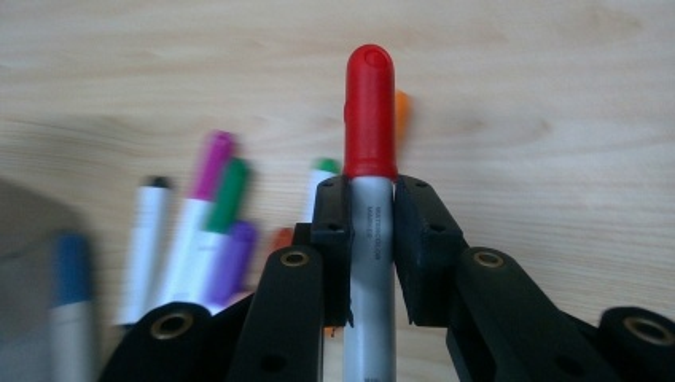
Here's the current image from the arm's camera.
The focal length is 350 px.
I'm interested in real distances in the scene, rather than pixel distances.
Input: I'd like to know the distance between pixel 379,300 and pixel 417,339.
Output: 8.9 cm
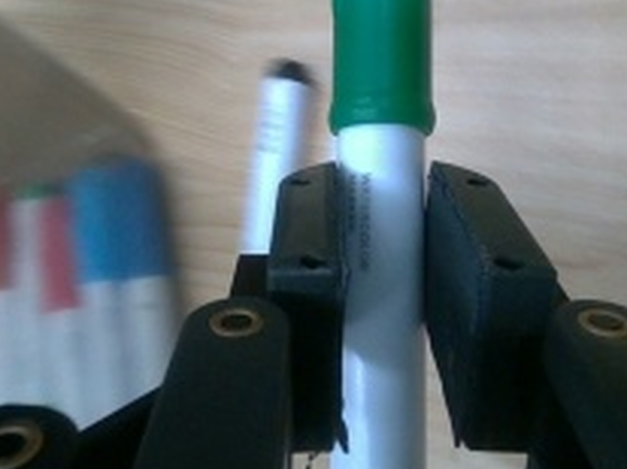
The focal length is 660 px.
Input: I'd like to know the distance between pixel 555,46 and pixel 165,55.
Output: 15.4 cm
